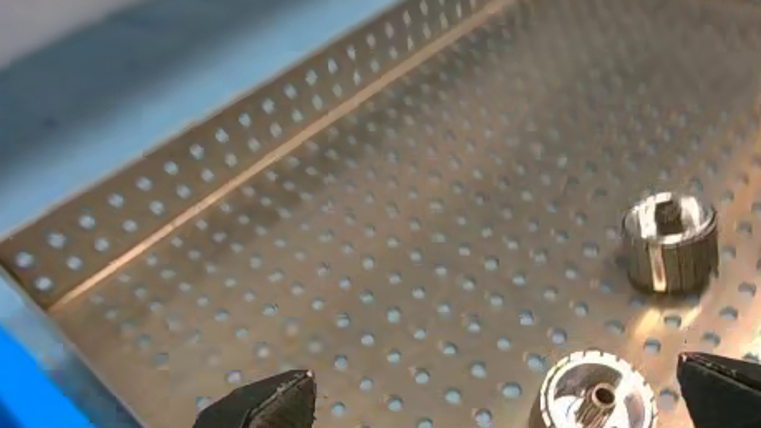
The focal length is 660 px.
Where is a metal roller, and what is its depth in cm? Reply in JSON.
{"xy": [672, 231], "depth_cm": 25.5}
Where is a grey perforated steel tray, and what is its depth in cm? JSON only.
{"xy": [392, 223], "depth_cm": 29.9}
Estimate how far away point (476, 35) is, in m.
0.397
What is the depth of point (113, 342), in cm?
27.4
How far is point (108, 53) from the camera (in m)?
0.453
